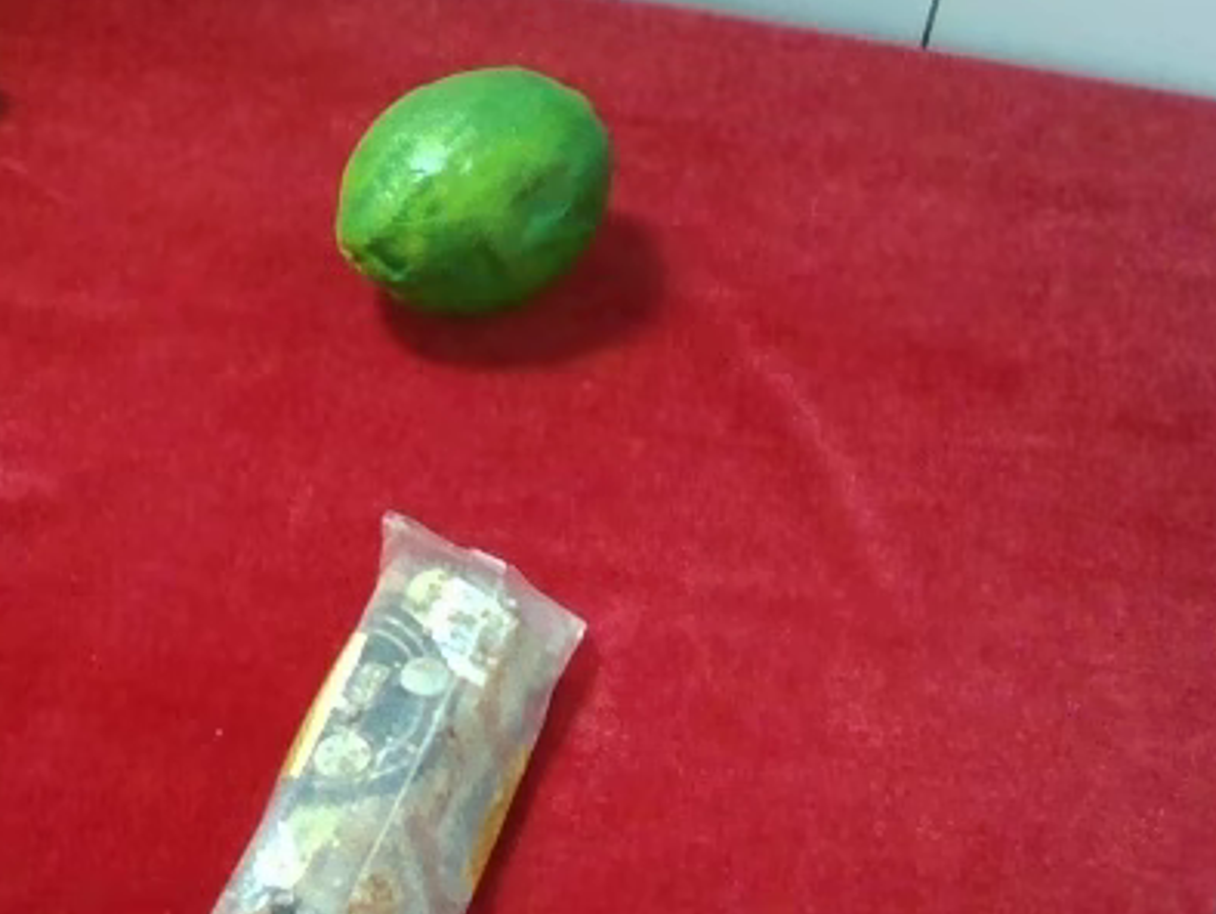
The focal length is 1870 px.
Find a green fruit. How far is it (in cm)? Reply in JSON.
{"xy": [473, 183], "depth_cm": 51.2}
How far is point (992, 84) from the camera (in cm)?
63.4
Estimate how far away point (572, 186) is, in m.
0.525
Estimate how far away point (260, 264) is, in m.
0.566
